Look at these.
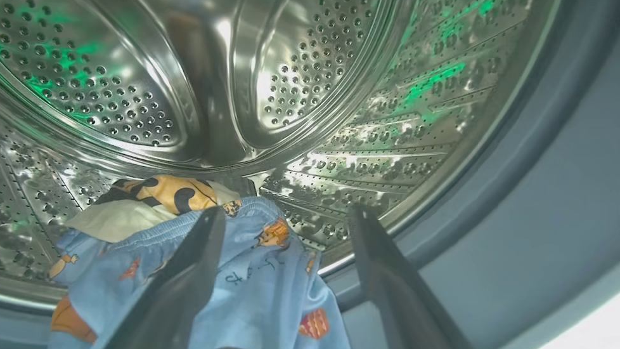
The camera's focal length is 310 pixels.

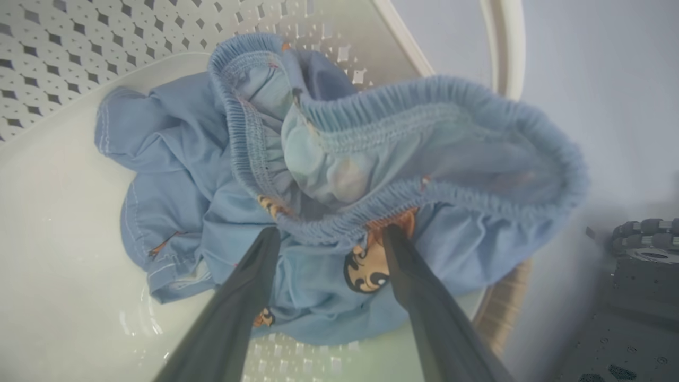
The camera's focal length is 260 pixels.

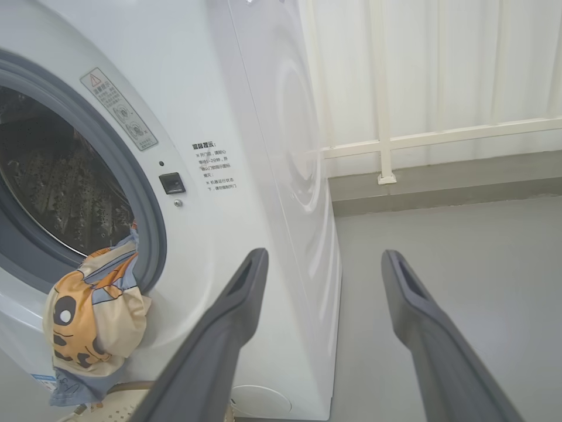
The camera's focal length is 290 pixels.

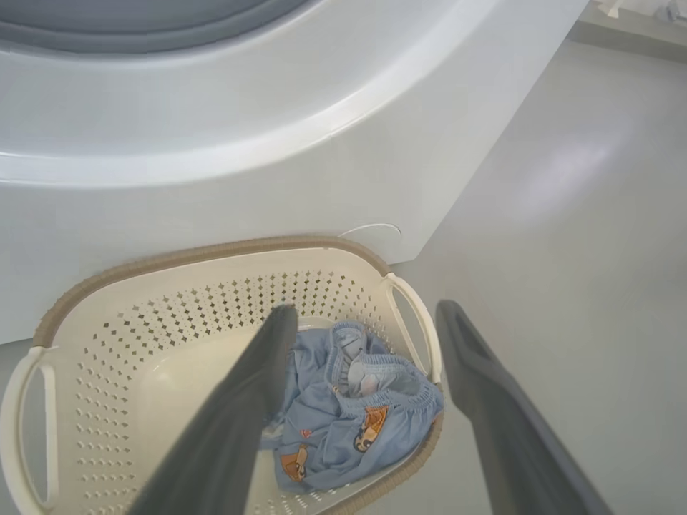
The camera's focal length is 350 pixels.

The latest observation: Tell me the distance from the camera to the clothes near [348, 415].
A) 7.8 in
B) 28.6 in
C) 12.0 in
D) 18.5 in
C)
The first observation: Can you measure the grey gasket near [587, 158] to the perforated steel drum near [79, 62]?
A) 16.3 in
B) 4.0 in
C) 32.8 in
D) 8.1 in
A)
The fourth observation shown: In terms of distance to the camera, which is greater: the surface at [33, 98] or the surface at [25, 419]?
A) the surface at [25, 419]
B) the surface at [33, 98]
A)
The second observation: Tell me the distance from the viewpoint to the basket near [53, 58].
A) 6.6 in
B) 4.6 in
B)
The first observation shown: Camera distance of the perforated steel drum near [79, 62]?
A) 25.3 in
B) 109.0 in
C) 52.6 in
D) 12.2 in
D)
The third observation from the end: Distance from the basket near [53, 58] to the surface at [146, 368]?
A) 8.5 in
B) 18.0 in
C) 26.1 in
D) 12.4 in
A)
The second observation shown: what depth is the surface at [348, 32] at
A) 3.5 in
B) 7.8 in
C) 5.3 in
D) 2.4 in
C)
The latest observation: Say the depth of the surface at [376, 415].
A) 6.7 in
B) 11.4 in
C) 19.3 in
B)
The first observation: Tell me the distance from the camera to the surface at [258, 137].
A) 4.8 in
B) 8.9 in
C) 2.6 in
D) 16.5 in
D)
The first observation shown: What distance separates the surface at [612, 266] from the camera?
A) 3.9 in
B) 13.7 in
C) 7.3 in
A)
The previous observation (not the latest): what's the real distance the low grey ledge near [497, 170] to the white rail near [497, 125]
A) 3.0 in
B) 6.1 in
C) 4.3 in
B)
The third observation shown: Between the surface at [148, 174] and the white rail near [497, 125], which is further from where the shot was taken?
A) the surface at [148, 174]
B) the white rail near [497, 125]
B)
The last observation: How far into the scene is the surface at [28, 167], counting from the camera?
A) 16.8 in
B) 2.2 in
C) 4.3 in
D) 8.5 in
D)
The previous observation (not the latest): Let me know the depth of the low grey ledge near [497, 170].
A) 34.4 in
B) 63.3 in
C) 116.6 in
A)
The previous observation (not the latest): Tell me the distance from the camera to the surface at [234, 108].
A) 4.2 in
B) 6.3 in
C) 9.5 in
C)
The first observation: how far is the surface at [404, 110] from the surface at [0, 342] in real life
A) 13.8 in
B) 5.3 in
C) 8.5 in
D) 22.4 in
A)
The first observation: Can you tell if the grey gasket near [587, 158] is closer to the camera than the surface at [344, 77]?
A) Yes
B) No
A)
